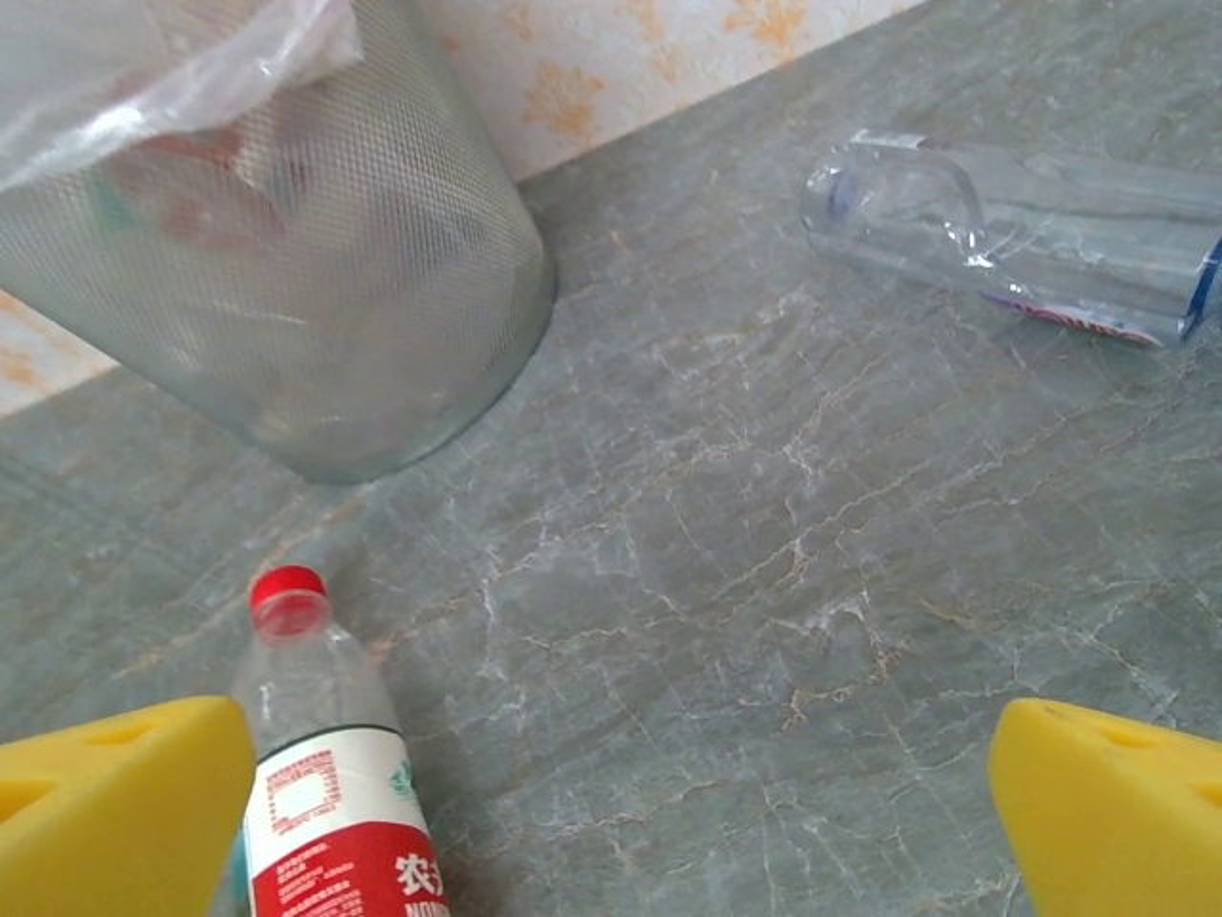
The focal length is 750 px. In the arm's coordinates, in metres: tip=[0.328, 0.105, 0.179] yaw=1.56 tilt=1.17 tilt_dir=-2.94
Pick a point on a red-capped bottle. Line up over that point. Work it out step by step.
Red-capped bottle: pixel (337, 845)
Spot straight below the gripper: (872, 900)
Error right in the picture ~ -0.149 m
Error up in the picture ~ 0.015 m
Picture right, in the arm's axes = (cos(yaw), sin(yaw)) = (cos(1.56), sin(1.56)) = (0.011, 1.000)
Picture up, in the arm's axes = (-sin(yaw), cos(yaw)) = (-1.000, 0.011)
Move = error right * picture right + error up * picture up = -0.149 * (0.011, 1.000) + 0.015 * (-1.000, 0.011) = (-0.017, -0.149) m
Goal = tip + move = (0.328, 0.105) + (-0.017, -0.149) = (0.311, -0.044) m
Distance to move = sqrt((-0.017)**2 + (-0.149)**2) = 0.150 m
Lined up before moving (within 0.02 m)? 0.150 >= 0.02, so no
